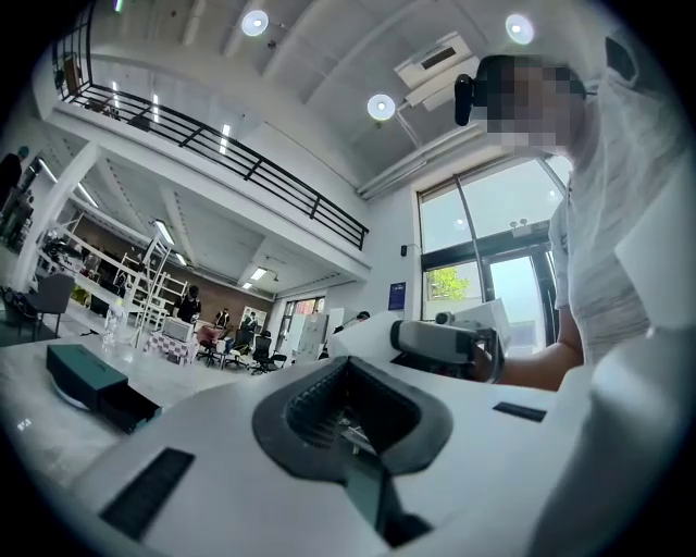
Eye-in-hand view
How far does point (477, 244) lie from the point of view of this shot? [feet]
6.8
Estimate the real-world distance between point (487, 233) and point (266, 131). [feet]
15.1
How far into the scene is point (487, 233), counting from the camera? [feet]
6.7
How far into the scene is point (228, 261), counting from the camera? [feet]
14.4
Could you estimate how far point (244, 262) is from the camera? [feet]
14.1
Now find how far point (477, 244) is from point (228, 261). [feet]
19.7
